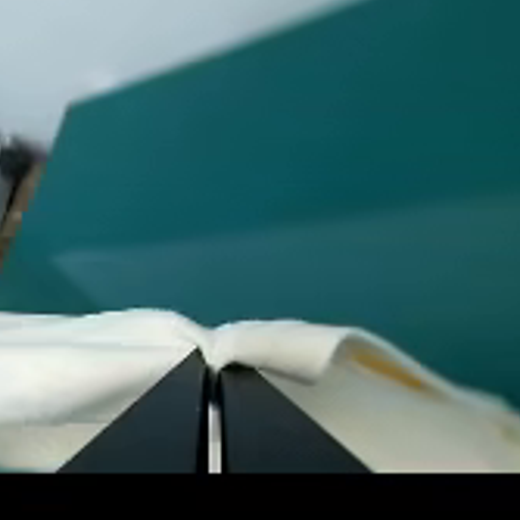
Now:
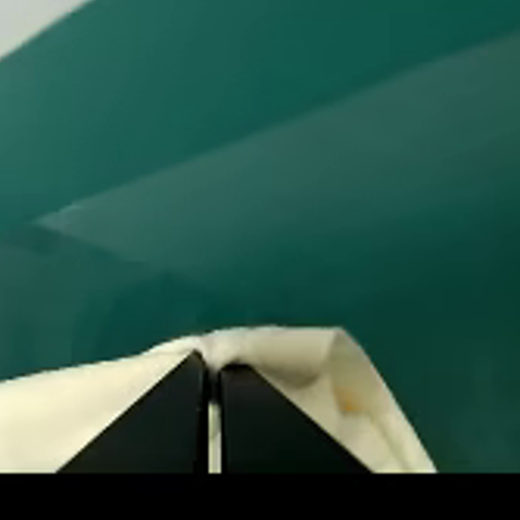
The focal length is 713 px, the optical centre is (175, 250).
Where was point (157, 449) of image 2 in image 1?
on the gripper
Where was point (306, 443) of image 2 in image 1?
on the gripper
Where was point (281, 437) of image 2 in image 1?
on the gripper
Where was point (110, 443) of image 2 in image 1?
on the gripper
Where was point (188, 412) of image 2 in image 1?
on the gripper
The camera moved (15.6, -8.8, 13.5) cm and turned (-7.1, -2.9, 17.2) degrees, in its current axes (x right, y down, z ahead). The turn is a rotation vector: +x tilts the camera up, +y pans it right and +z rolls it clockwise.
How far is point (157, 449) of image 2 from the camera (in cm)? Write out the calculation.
In image 1: it moves with the camera, so can't triangulate
Depth ≈ 11.4 cm
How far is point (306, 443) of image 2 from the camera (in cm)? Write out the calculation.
In image 1: it moves with the camera, so can't triangulate
Depth ≈ 11.4 cm
